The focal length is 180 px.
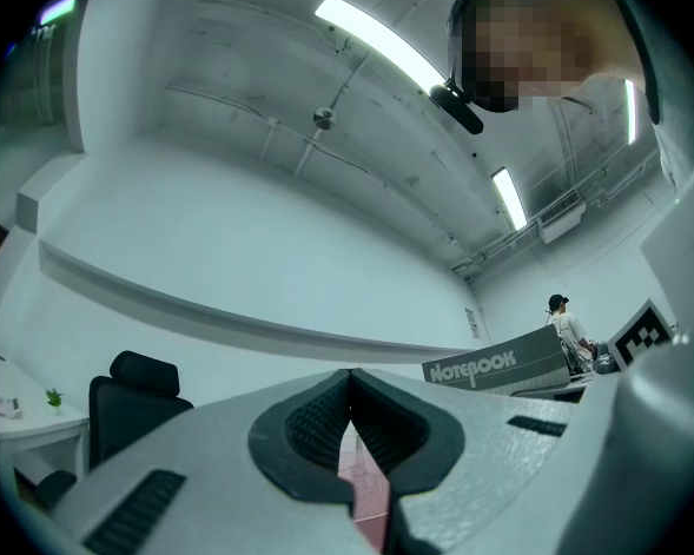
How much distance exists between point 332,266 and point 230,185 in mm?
1137

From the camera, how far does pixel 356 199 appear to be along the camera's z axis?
2.145 metres

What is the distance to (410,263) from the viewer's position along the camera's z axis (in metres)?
2.366

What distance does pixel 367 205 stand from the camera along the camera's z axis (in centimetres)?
222.3

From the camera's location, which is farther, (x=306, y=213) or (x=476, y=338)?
(x=476, y=338)

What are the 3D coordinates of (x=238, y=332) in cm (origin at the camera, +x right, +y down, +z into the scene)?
(-65.4, 33.2, 94.7)

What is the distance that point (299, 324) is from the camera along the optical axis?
1073 mm

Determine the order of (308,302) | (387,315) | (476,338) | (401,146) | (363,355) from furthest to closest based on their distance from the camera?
1. (476,338)
2. (401,146)
3. (387,315)
4. (363,355)
5. (308,302)

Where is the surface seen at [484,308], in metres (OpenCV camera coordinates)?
(2.990, 0.650, 3.266)

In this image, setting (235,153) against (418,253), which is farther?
(418,253)

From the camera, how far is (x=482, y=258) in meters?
2.694

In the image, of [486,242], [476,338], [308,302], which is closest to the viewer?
[308,302]

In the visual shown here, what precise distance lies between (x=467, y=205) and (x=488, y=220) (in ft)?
2.093

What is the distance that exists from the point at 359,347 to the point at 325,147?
1.894 m

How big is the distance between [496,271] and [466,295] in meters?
1.038

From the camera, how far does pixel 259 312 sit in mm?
964

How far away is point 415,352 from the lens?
1746mm

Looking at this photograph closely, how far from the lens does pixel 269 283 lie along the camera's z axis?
1089 millimetres

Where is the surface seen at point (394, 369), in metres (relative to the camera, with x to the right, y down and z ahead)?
(0.430, 0.837, 1.478)

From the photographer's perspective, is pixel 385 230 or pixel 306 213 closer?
pixel 306 213

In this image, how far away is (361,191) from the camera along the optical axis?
80.97 inches

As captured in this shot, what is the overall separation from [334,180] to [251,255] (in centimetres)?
136.7

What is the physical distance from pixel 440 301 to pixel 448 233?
1.041m
